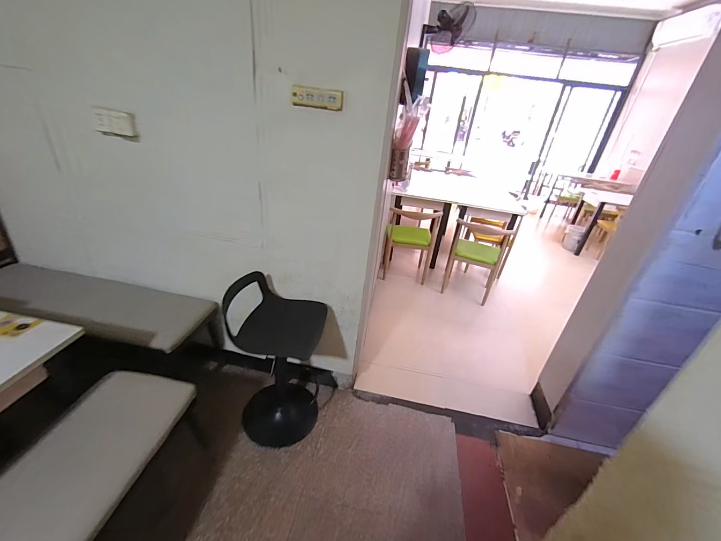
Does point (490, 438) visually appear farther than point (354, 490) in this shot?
Yes

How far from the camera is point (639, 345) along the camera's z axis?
1288 millimetres

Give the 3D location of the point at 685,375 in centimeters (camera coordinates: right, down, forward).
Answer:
(50.3, 16.3, 48.3)

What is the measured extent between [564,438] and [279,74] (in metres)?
2.048

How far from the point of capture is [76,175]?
1420 mm

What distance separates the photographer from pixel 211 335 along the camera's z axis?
5.169 feet

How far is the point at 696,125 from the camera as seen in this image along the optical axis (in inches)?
40.52

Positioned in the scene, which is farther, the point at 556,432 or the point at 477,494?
the point at 556,432

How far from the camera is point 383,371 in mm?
1833

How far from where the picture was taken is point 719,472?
42.7cm

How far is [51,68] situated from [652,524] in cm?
226.2

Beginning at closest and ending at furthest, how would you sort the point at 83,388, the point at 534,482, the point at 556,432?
the point at 83,388, the point at 534,482, the point at 556,432

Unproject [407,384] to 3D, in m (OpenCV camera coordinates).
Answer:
(0.271, 0.647, 1.782)

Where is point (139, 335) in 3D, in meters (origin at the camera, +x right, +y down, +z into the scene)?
(-0.864, 0.255, 1.222)

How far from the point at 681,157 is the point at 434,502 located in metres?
1.593

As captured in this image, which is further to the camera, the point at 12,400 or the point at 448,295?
the point at 448,295

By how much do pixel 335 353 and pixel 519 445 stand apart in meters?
1.022

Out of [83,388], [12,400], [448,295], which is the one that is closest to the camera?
[12,400]

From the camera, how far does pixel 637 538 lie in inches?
20.12

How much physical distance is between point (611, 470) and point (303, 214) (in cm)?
122.0

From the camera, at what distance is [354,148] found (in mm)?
1164

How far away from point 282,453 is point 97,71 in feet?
6.295

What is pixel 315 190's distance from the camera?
1299mm
